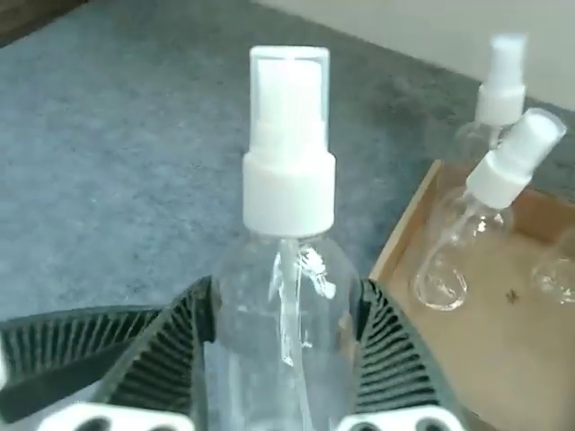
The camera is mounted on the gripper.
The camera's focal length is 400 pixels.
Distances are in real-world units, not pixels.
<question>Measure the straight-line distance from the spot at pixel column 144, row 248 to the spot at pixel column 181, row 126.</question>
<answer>0.141 meters</answer>
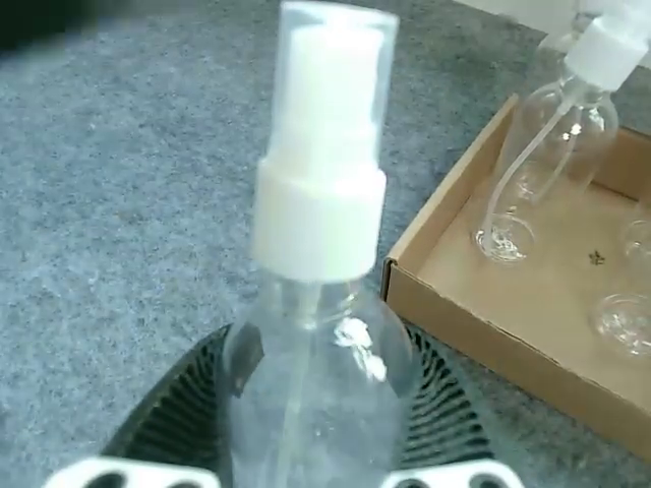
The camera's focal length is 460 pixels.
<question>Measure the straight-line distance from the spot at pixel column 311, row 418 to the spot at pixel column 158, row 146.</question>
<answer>0.271 meters</answer>
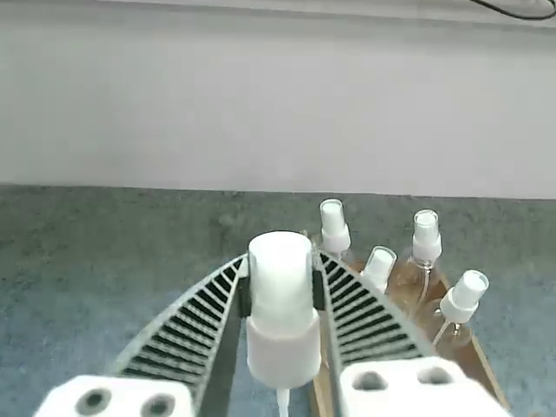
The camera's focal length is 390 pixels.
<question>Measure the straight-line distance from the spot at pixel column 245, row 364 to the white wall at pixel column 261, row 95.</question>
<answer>0.279 meters</answer>
